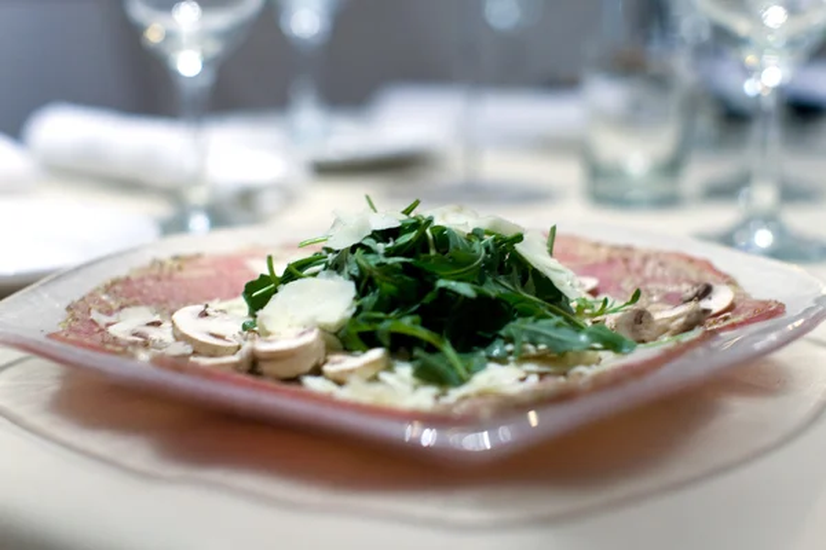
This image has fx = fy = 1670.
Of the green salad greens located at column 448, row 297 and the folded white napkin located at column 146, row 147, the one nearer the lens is the green salad greens.
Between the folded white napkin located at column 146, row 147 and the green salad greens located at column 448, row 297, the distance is 20.7 inches.
